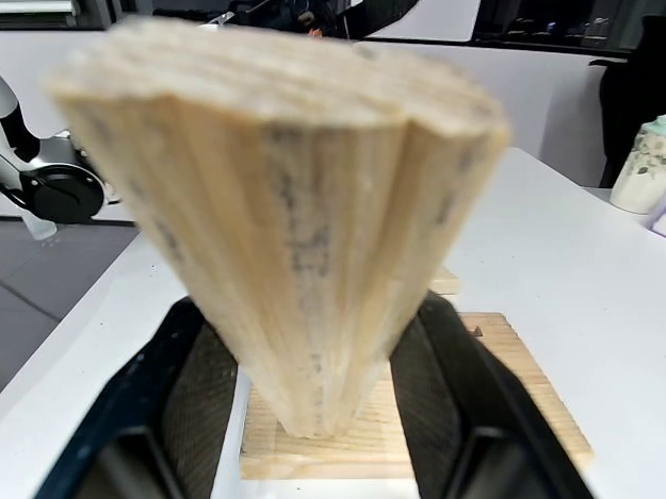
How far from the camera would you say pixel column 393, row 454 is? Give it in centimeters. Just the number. 20.2
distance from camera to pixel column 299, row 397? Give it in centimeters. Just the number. 8.6
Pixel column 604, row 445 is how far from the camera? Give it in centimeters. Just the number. 23.9
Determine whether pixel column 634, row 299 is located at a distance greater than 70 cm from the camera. No
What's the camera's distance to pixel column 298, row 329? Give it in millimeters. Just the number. 63
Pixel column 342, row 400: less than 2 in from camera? No
